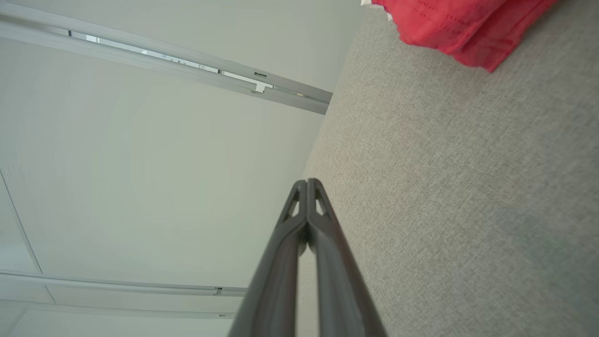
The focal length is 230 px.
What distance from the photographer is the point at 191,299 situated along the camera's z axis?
1153 millimetres

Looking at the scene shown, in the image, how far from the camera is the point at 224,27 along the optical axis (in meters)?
0.584

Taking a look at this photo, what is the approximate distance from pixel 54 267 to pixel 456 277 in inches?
56.33

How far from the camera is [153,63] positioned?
592mm

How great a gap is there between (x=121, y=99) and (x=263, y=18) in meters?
0.448

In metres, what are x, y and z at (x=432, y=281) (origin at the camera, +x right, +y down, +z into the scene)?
(0.087, 0.074, 0.151)

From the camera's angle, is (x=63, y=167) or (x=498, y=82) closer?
(x=498, y=82)

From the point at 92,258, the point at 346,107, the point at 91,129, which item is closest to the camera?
the point at 346,107

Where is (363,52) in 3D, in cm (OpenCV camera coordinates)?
(8.4, -15.3, 30.2)

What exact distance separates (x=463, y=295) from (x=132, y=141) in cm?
84.2

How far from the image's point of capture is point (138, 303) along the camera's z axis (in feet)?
3.665

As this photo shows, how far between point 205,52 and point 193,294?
1.108 metres

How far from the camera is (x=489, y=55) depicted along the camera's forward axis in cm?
12.6

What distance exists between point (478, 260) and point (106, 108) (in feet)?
2.793

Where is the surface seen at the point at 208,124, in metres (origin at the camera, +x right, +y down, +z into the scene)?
(-0.279, -0.135, 0.703)

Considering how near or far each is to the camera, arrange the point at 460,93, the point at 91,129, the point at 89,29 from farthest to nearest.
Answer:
the point at 91,129 → the point at 89,29 → the point at 460,93

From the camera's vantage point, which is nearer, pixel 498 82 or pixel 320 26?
pixel 498 82

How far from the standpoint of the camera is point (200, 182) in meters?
0.807

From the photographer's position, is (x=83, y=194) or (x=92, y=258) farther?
(x=92, y=258)

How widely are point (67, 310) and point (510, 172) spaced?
1.736 meters

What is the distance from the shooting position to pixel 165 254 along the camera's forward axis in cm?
96.7

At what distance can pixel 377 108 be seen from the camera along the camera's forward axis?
239 millimetres

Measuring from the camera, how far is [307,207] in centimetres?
8.6
